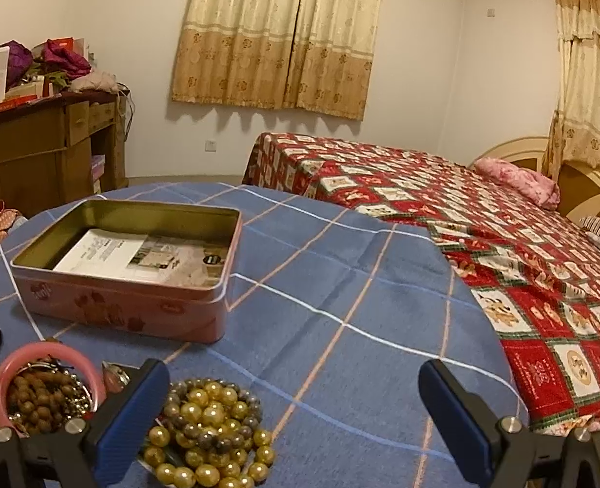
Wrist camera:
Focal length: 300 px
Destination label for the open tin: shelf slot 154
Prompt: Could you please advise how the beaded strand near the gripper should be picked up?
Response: Gently, without pulling the string.

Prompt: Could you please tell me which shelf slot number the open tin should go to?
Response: Shelf slot 154.

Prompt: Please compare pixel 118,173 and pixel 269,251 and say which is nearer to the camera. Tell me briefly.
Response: Pixel 269,251 is nearer the lens.

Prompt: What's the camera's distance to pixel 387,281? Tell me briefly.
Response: Its depth is about 0.318 meters.

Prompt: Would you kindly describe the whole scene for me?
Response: This is a bedroom seen from over a round table covered with a blue checked cloth, which holds an open tin and some beads. Behind it are a bed with a red patterned cover, a wooden desk piled with items, and beige and tan curtains. Two dark gripper fingers reach in from the bottom of the view.

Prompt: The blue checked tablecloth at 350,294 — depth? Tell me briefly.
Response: It's about 0.292 meters away.

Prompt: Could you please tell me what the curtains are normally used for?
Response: They are normally used to cover a window, blocking light and giving privacy.

